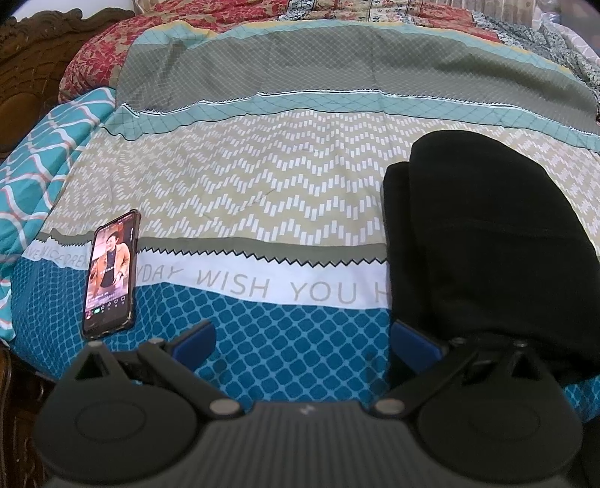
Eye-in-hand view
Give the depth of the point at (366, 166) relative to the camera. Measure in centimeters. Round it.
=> 31 centimeters
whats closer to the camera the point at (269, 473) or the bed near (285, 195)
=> The point at (269, 473)
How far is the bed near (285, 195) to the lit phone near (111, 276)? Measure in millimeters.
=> 215 millimeters
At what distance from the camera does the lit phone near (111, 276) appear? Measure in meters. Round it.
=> 0.25 meters
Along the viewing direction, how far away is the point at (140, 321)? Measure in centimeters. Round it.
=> 22 centimeters
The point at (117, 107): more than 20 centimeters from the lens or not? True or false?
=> True
